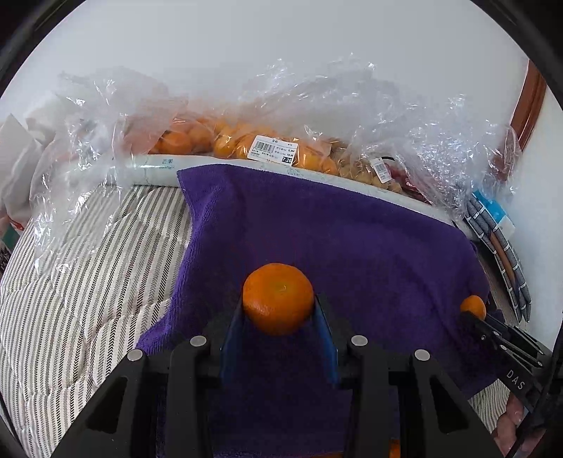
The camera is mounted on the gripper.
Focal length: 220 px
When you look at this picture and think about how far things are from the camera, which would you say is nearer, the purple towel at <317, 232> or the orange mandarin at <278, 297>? the orange mandarin
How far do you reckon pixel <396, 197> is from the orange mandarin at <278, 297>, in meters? ~0.213 m
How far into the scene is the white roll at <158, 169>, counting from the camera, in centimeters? ~18.6 cm
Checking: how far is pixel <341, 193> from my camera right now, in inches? ~8.0 in
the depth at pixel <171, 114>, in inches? ~7.6 in
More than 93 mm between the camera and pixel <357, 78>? yes
